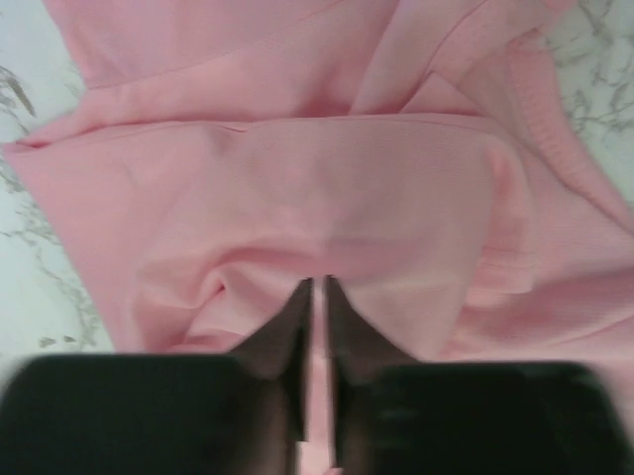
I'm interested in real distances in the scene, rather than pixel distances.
measured distance point (x=519, y=75) to point (x=105, y=301) = 233 mm.
straight-line distance point (x=550, y=291) to point (x=225, y=63) = 167 mm.
point (x=555, y=373) distance from lens = 33 mm.
point (x=225, y=63) camera depth = 161 mm.
point (x=519, y=75) range from camera = 138 mm.
